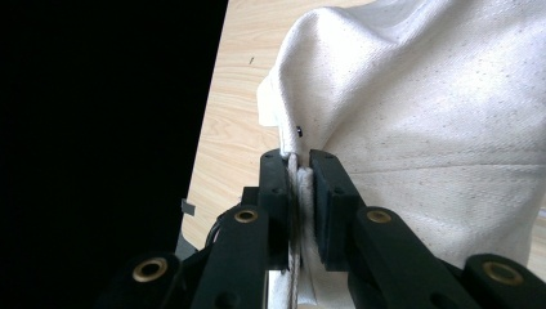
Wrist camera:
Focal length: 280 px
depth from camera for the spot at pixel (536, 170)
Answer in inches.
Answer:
5.9
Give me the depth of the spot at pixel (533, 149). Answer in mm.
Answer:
147
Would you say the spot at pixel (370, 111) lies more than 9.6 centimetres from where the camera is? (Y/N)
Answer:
Y
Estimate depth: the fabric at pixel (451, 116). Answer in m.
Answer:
0.166
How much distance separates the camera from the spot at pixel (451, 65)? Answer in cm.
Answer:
16.4
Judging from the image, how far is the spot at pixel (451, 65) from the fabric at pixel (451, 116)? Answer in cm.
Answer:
3.0
